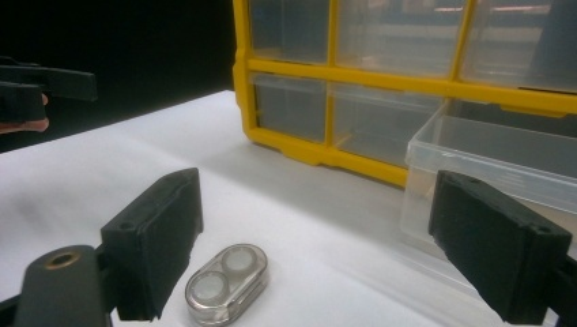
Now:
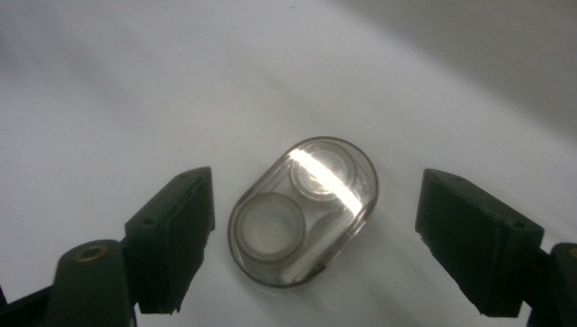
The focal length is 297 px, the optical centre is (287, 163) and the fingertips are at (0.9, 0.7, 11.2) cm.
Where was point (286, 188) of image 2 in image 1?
[220, 269]
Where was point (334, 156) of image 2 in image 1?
[246, 253]
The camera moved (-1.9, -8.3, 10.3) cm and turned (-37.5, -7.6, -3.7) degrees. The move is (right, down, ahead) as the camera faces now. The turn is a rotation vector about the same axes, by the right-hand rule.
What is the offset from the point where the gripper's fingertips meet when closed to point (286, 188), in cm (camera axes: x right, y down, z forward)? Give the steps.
Match in image 1: (220, 269)
Lens distortion: small
Corrected for the turn = (220, 269) rotated by (37.5, 7.6, 3.7) degrees = (262, 64)
Shift in y = 64 − 188 = -124 px
Pixels from centre = 64 − 163 = -99 px
Depth = (focal length × move down − pixels from centre × move ahead) ÷ shift = (297 × (-8.3) − (-99) × 10.3) ÷ (-124) = (-2465.1 − (-1019.7)) ÷ (-124) = -1445.4 ÷ (-124) = 11.7 cm
Right of the camera = (x − centre x) × depth ÷ focal length = (286 − 287) × 11.7 ÷ 297 = 0.0 cm
Down from the camera = (y − centre y) × depth ÷ focal length = (188 − 163) × 11.7 ÷ 297 = 1.0 cm
From the fingertips = (right, down, depth) − fingertips = (0.0, 1.0, 11.7) − (0.9, 0.7, 11.2) = (-0.9, 0.3, 0.5) cm
If I closed now, would that point be between the fingertips? yes
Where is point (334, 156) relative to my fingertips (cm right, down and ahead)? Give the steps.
Match in image 1: (246, 253)
Lens distortion: small
Corrected for the turn = (246, 253) rotated by (37.5, 7.6, 3.7) degrees = (287, 49)
Shift in y = 49 − 156 = -107 px
Pixels from centre = 49 − 163 = -114 px
Depth = (focal length × move down − pixels from centre × move ahead) ÷ shift = (297 × (-8.3) − (-114) × 10.3) ÷ (-107) = (-2465.1 − (-1174.2)) ÷ (-107) = -1290.9 ÷ (-107) = 12.1 cm
Right of the camera = (x − centre x) × depth ÷ focal length = (334 − 287) × 12.1 ÷ 297 = 1.9 cm
Down from the camera = (y − centre y) × depth ÷ focal length = (156 − 163) × 12.1 ÷ 297 = -0.3 cm
From the fingertips = (right, down, depth) − fingertips = (1.9, -0.3, 12.1) − (0.9, 0.7, 11.2) = (1.0, -1.0, 0.9) cm
If I closed now, would that point be between the fingertips? maybe
